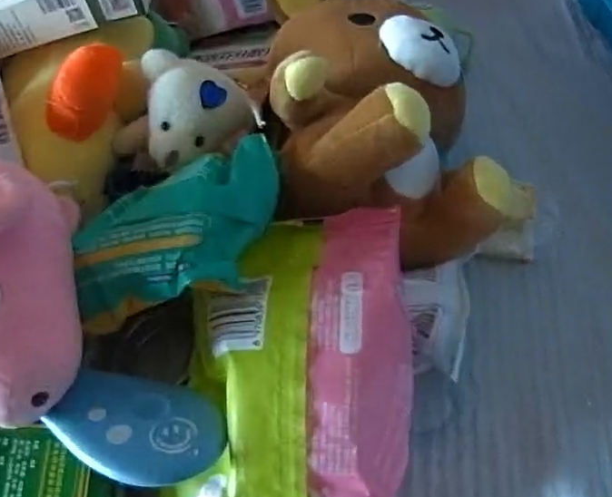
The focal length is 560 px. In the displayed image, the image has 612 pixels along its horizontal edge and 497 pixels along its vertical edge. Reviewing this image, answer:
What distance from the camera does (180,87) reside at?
251 millimetres

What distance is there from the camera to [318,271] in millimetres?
220

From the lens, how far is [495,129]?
0.35 metres

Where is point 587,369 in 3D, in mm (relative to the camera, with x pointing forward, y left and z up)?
(255, -143, -57)

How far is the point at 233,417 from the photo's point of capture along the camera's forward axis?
195mm

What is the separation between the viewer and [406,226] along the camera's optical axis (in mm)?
261

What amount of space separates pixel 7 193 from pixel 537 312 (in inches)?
9.90

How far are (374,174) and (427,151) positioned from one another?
0.04 meters

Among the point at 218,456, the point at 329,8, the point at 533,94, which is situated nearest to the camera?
the point at 218,456

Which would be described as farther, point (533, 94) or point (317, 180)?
point (533, 94)

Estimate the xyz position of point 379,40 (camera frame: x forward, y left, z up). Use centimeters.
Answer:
(27.4, -3.6, 10.8)

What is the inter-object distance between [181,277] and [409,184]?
0.369ft

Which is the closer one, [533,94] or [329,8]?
[329,8]

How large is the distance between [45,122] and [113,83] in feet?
0.13

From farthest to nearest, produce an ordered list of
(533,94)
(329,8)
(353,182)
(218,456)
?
(533,94) > (329,8) > (353,182) > (218,456)

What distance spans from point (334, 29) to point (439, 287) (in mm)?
145

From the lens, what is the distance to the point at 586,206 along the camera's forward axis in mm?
315

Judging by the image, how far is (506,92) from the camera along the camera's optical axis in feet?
1.26

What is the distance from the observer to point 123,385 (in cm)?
20.7

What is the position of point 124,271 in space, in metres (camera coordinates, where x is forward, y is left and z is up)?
(0.215, 0.071, -0.007)

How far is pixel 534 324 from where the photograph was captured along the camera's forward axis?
272 millimetres

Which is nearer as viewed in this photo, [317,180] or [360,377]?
[360,377]

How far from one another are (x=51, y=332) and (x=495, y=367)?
20.1 centimetres
